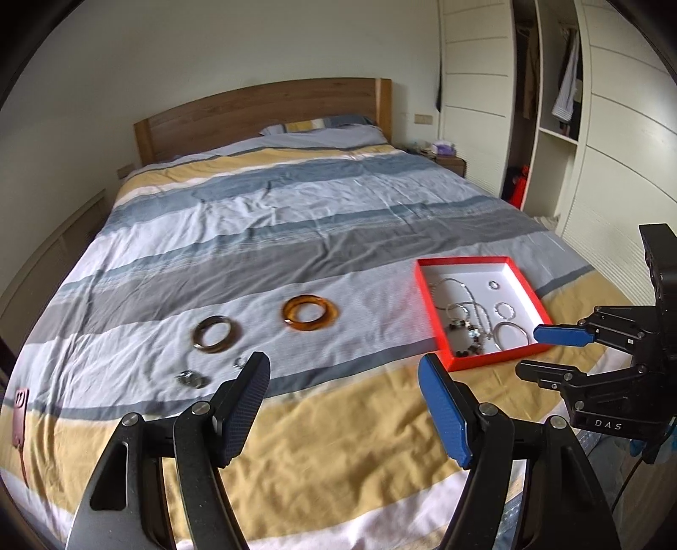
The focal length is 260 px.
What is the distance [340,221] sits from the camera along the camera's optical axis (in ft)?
2.15

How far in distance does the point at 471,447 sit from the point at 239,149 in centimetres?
157.5

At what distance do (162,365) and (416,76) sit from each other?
7.479ft

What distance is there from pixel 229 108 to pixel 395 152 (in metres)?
1.12

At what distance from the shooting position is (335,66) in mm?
1313

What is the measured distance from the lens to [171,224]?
0.72 metres

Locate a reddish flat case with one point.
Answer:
(19, 419)

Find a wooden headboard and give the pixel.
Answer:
[262, 109]

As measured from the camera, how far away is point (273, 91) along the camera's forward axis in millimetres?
1310

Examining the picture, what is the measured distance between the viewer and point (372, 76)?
4.651ft

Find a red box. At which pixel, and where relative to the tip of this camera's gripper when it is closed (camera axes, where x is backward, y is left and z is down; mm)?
[427,304], offset (-260, -131, -10)

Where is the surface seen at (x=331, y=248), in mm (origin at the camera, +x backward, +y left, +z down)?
(-555, 26, -87)

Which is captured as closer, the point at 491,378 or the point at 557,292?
the point at 491,378

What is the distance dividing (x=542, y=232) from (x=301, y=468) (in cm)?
83.0

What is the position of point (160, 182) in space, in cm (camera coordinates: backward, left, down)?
(-103.8, 96.8, -55.9)

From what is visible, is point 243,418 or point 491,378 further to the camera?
point 491,378

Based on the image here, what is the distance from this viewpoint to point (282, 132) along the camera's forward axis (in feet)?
4.69

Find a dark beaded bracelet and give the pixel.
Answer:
(466, 339)

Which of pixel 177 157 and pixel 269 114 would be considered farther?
pixel 269 114

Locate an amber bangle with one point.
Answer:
[311,328]

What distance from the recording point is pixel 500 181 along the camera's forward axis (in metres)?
1.39

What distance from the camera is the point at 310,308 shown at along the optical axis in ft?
1.37

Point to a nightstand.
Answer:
(449,162)
